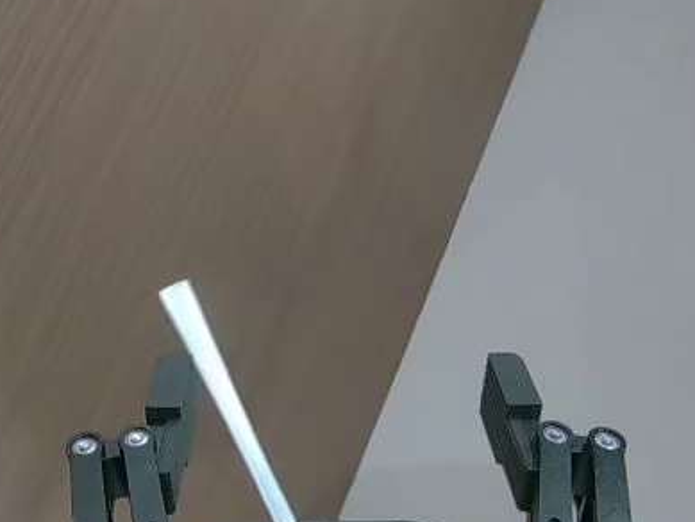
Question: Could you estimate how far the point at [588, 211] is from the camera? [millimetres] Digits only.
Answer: 707

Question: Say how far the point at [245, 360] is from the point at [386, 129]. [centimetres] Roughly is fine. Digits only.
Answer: 25

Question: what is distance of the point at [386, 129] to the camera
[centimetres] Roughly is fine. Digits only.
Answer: 65

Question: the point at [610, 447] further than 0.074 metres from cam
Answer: Yes

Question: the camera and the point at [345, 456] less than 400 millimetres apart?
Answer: No

